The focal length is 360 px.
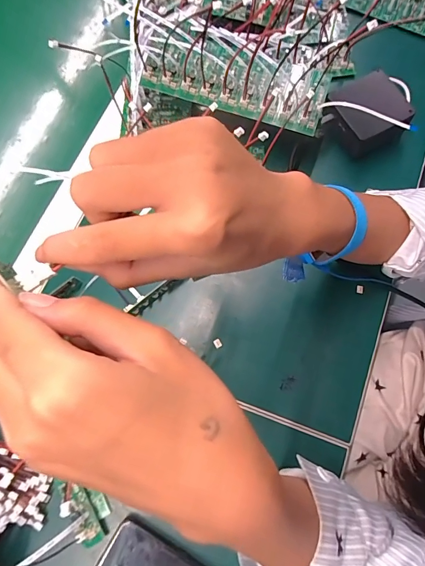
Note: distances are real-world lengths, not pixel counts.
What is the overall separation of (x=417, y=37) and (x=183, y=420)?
0.567 m

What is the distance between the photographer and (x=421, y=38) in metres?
0.438

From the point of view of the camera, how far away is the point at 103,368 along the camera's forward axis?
0.130 metres

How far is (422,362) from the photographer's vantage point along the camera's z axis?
450mm

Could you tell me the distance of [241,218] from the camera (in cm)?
15.2

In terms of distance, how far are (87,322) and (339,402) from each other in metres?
0.286

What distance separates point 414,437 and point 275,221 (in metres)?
0.401

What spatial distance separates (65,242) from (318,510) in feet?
0.720

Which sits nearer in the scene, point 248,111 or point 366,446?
point 248,111

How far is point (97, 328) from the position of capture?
0.488 ft

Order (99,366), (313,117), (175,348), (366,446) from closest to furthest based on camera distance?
(99,366)
(175,348)
(313,117)
(366,446)

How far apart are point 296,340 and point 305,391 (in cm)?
5.0

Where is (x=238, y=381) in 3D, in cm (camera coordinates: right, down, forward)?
(3.0, 9.8, 36.9)

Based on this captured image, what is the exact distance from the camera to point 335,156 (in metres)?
0.428

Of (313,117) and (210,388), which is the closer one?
(210,388)

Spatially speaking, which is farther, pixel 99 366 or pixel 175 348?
pixel 175 348

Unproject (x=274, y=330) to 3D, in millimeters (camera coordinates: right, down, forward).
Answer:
(68, 48, 371)

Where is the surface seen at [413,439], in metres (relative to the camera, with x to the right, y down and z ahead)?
(0.251, 0.191, 0.427)

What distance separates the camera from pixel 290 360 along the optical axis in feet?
1.200

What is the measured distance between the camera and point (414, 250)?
29.6 centimetres

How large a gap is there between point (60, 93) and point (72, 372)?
45.2 centimetres

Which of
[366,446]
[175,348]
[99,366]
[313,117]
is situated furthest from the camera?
[366,446]

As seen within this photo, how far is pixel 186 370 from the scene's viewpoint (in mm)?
147
